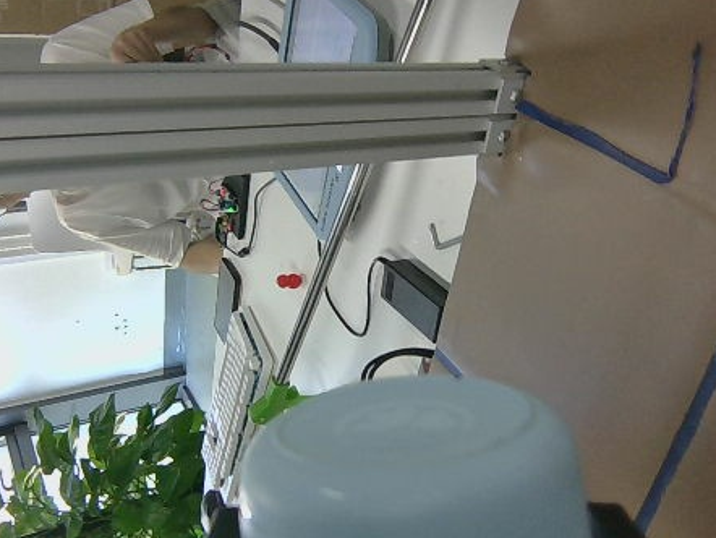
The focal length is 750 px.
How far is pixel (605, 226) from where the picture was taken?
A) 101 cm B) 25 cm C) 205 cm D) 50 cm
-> D)
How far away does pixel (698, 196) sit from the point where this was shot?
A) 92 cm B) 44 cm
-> B)
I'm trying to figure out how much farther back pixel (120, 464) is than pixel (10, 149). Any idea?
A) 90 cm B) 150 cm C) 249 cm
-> C)
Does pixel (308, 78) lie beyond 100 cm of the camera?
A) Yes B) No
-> B)
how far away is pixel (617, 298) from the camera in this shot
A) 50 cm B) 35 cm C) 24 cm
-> A)
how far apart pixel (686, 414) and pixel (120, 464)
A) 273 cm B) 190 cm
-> A)
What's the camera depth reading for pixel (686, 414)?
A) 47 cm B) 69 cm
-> A)
